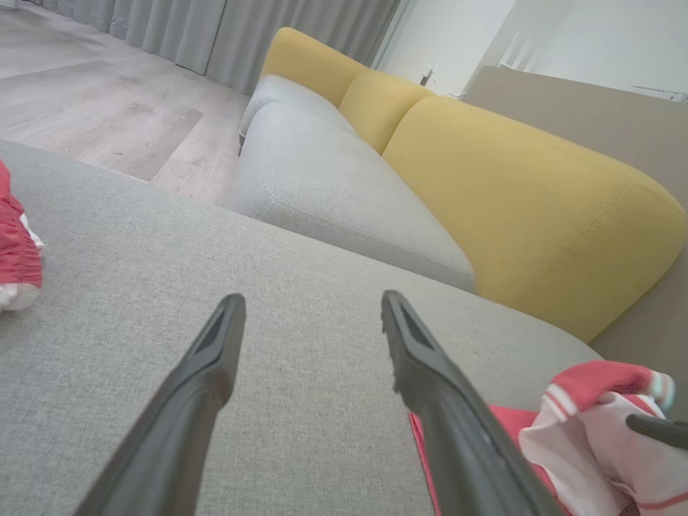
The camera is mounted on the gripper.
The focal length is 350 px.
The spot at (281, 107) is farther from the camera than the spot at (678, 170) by 21.2 inches.
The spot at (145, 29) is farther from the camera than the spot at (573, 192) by 87.7 inches.
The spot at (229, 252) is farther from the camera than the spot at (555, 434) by 2.9 inches.
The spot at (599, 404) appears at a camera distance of 10.2 inches.
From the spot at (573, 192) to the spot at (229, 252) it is 29.3 inches.
